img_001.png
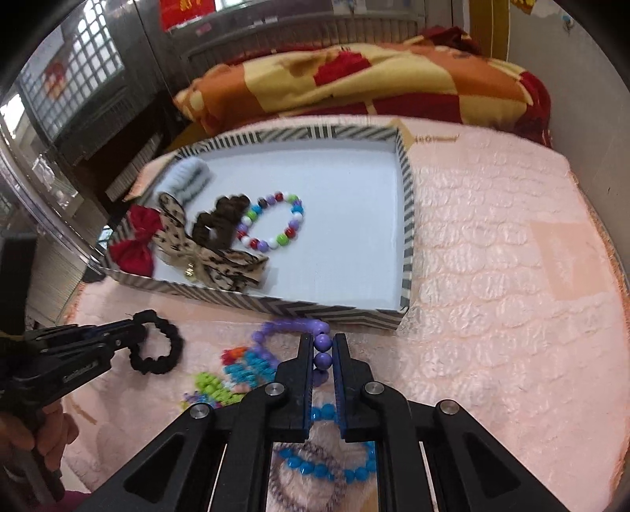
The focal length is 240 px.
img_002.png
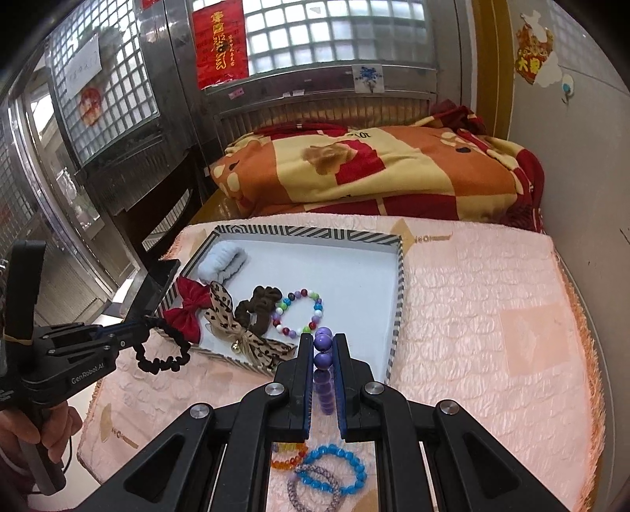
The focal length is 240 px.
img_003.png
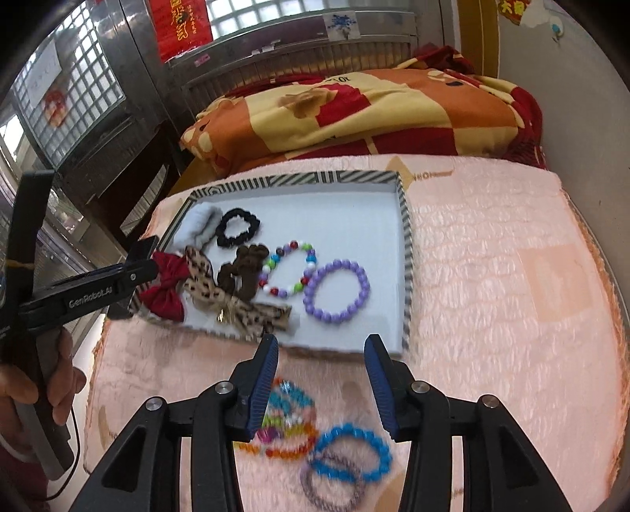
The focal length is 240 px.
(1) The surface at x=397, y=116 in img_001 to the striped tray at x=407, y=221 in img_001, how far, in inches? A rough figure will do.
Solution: 9
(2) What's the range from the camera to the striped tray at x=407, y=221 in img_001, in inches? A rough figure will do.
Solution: 7
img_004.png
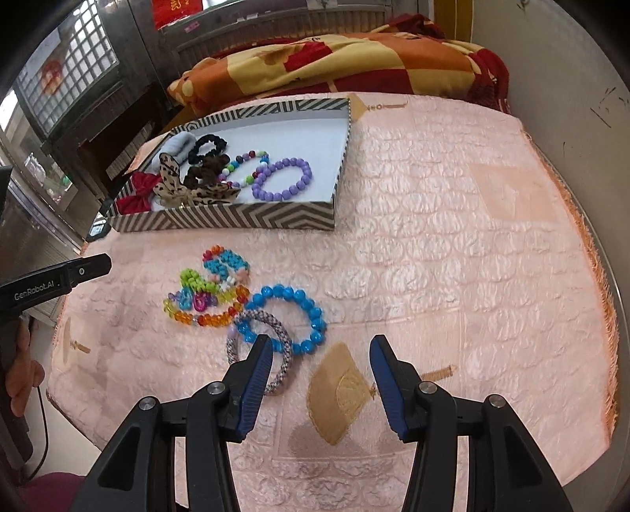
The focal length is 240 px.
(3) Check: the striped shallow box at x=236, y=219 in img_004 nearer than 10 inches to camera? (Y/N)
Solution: Y
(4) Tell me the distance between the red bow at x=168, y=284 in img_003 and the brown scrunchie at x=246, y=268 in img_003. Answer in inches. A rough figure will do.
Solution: 5
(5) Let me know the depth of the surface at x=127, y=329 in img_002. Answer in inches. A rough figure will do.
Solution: 7
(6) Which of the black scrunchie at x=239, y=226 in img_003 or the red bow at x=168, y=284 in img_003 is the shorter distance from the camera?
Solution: red bow
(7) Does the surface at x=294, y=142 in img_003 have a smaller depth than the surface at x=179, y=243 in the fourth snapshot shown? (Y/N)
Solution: N
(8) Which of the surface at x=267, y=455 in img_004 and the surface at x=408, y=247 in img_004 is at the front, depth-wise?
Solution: surface at x=267, y=455 in img_004
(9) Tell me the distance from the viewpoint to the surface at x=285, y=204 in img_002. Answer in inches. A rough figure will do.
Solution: 17
